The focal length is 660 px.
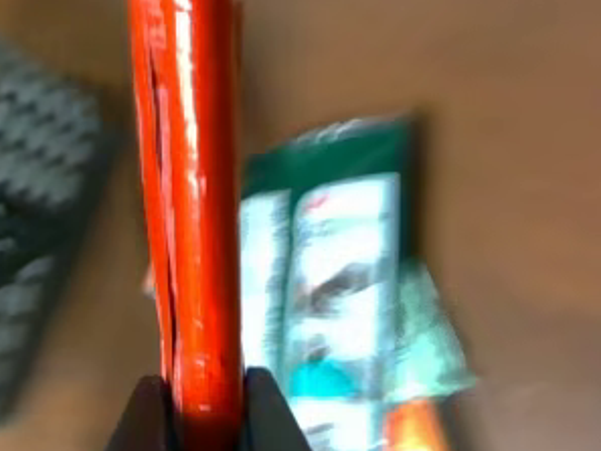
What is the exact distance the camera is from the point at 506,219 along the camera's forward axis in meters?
0.410

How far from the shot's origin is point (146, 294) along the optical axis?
1.798 ft

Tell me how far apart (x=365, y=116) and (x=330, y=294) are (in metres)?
0.140

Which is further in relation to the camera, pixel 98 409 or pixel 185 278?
pixel 98 409

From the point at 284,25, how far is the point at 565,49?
0.220 metres

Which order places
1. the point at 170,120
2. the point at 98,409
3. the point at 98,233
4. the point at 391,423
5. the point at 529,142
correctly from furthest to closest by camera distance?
1. the point at 98,233
2. the point at 98,409
3. the point at 529,142
4. the point at 391,423
5. the point at 170,120

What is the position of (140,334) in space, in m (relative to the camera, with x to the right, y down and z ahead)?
(-0.134, 0.091, 0.538)

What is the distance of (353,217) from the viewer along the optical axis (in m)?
0.420

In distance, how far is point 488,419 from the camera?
38.8 cm

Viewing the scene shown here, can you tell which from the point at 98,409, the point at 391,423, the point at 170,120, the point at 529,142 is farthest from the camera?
the point at 98,409

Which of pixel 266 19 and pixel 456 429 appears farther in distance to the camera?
pixel 266 19

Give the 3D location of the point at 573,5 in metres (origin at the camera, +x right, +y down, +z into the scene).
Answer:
(0.163, -0.135, 0.422)

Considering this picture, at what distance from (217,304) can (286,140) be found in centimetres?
44.3

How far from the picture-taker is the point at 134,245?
570 millimetres

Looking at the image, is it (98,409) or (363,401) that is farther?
(98,409)

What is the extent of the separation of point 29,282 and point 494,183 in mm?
393

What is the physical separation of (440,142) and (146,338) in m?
0.277

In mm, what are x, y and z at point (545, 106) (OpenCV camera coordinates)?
(143, -72, 415)

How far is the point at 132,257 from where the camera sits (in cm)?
56.8

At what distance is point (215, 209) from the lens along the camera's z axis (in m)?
0.073

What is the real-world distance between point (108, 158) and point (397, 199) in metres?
0.315

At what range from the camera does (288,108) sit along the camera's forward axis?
0.519m

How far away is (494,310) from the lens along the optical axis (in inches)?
15.77
